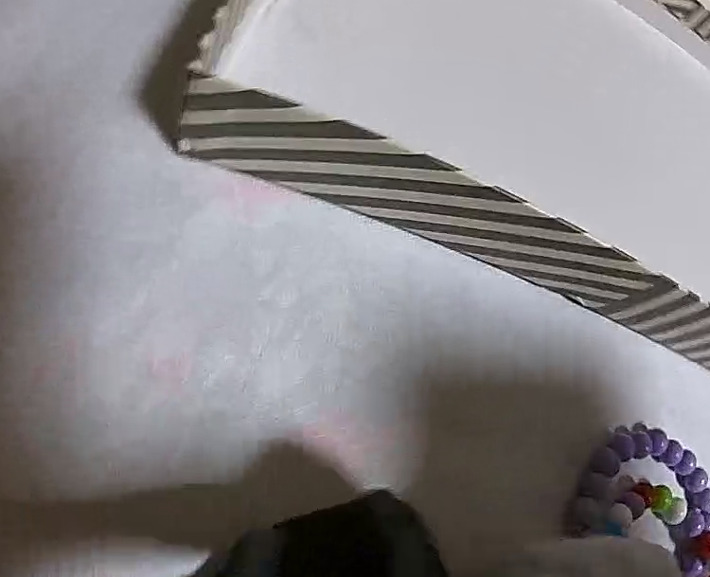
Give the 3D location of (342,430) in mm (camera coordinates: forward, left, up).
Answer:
(150, 3, -37)

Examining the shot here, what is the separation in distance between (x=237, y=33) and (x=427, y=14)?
87 millimetres

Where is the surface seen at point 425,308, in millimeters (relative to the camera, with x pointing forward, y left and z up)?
(172, -21, -6)

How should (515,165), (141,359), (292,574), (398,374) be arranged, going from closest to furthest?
(292,574) → (141,359) → (398,374) → (515,165)

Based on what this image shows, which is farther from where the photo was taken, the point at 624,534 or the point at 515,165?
the point at 515,165

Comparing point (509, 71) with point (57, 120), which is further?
point (509, 71)

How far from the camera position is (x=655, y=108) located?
261 millimetres

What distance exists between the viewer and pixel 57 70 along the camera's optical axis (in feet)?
0.536

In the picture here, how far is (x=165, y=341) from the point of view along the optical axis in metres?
0.143

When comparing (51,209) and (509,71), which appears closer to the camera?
(51,209)

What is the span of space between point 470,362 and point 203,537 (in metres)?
0.091

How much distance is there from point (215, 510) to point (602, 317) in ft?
0.478

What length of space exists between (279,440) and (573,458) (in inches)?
3.72

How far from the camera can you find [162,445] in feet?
0.438

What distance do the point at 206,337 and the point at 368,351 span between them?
0.146ft

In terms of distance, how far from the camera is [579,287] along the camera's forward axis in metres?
0.181

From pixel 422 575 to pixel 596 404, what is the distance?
0.375 ft

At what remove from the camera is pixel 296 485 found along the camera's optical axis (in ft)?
0.460

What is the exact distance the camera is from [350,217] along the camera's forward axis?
175 millimetres

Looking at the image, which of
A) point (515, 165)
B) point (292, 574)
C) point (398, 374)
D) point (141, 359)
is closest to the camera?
point (292, 574)

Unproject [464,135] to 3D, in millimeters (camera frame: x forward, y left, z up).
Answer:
(205, -39, 57)

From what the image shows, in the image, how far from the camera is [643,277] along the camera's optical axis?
0.532 feet

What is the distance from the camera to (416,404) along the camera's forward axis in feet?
0.523
